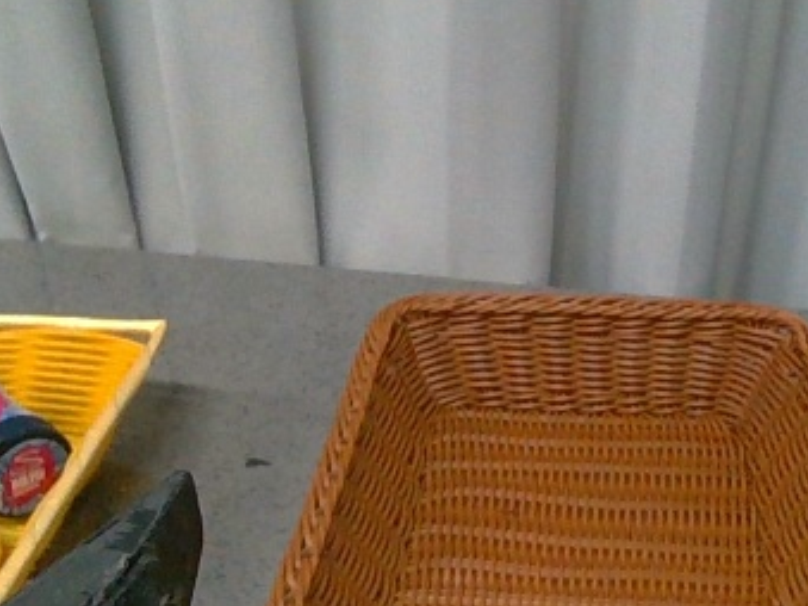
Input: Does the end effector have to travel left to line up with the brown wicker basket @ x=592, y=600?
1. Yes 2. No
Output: 2. No
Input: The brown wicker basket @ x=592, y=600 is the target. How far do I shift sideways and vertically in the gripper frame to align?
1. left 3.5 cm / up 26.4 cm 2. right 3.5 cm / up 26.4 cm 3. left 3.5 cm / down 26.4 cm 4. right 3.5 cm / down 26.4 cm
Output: 4. right 3.5 cm / down 26.4 cm
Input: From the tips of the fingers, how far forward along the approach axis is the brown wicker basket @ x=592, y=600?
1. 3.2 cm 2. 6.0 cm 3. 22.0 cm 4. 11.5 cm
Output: 3. 22.0 cm
